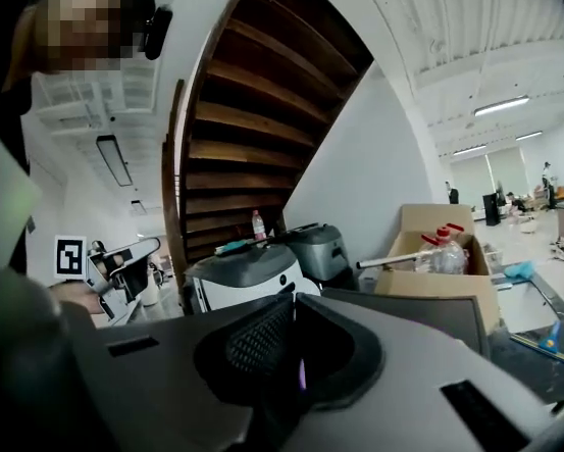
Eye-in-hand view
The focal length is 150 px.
Estimate the distance from the camera to the spot at (371,152).
[A] 0.28 meters
[B] 1.15 meters
[C] 0.57 meters
[D] 0.14 meters
B
Estimate the distance from the camera to the spot at (398,301).
[A] 0.40 meters
[B] 0.21 meters
A
Estimate the distance from the camera to the spot at (299,212).
[A] 1.87 meters
[B] 0.92 meters
A
Estimate the distance from the camera to the spot at (316,184).
[A] 1.61 meters
[B] 0.36 meters
[C] 0.77 meters
[D] 3.40 meters
A
